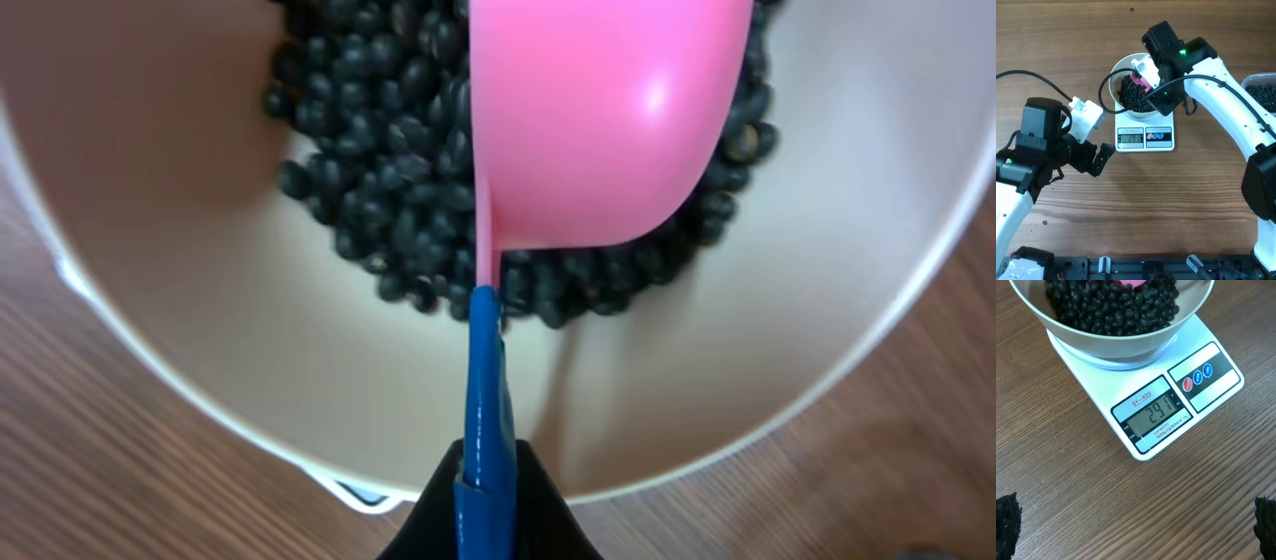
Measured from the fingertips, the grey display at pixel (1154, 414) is sixteen centimetres away.
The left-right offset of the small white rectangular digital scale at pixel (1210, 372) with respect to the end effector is seven centimetres to the right.
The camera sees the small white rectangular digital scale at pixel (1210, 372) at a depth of twenty-seven centimetres.
